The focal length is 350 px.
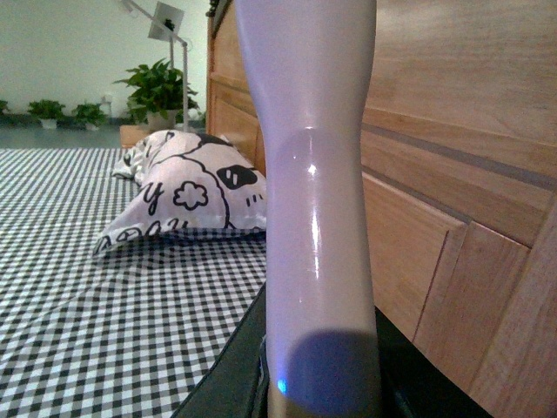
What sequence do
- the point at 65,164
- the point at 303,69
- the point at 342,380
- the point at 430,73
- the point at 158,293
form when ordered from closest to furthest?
the point at 342,380 < the point at 303,69 < the point at 430,73 < the point at 158,293 < the point at 65,164

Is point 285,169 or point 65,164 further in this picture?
point 65,164

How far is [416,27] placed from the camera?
415 millimetres

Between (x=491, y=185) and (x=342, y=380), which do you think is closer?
(x=342, y=380)

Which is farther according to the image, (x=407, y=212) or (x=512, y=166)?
(x=407, y=212)

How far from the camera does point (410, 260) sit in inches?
16.94

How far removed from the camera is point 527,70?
30.0cm

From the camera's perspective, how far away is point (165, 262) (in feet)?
2.246

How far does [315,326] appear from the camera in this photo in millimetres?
66

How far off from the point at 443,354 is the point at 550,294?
14.7 cm

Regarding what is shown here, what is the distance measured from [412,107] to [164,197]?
0.488 meters

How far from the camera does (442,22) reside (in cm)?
38.1

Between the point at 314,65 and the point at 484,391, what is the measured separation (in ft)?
1.276

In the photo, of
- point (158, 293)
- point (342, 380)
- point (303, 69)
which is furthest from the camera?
point (158, 293)

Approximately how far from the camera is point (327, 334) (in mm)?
65

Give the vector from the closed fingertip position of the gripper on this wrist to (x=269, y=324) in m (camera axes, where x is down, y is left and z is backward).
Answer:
(0.001, 0.010, 0.027)

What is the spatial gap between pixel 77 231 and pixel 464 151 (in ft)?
2.548

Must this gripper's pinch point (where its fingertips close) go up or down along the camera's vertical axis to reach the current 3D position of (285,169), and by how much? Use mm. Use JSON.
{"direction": "up", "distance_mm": 33}

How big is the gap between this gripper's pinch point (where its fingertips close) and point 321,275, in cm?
3.3

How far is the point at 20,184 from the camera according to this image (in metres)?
0.996

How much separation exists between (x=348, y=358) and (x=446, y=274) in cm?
36.4

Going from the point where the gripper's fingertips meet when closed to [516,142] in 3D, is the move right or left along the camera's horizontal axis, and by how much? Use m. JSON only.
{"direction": "right", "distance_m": 0.207}

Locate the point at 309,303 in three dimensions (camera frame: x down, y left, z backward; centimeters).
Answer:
(1.8, -0.6, -6.8)

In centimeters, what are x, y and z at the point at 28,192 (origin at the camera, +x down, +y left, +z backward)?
(-5.9, 69.4, -95.2)

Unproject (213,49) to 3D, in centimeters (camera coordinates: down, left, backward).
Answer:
(-54.6, 21.5, -114.8)

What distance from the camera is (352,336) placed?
6.6cm

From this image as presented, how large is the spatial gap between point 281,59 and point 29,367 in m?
0.518
